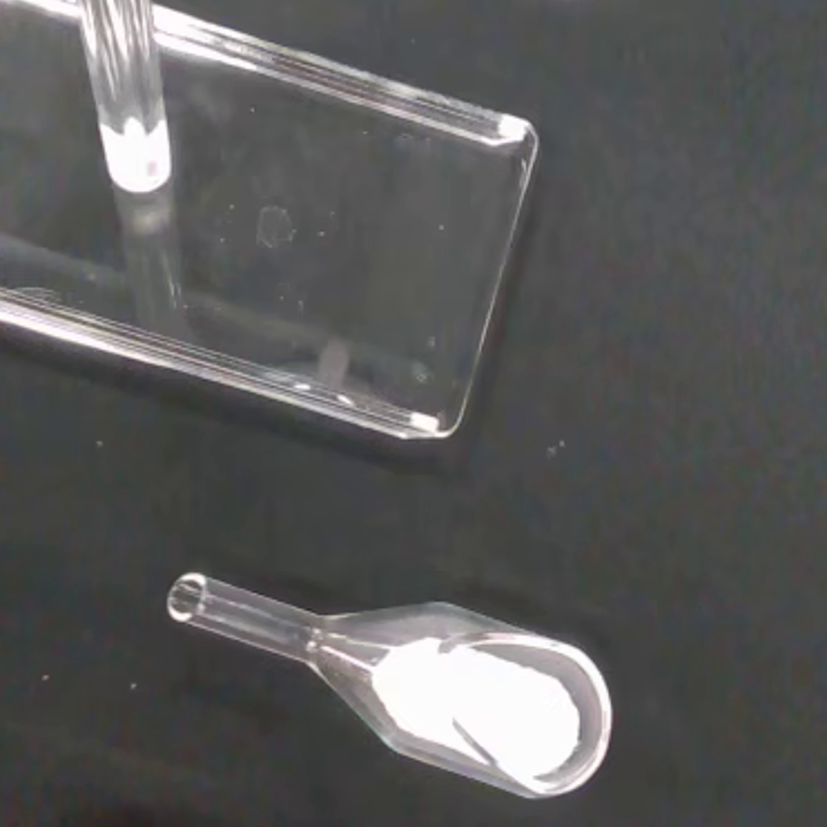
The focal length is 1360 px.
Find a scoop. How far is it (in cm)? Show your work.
Position in the image: (475, 698)
Edges: (170, 592), (606, 741)
Size in the image = √((606 − 170)² + (741 − 592)²) = 461 px
True size ≈ 10.9 cm
Distance from the camera = focal length × true size ÷ size in the image = 1360 × 10.9 ÷ 461 = 32.2 cm
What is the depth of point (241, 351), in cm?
35.1
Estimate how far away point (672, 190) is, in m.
0.387
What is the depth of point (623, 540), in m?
0.349
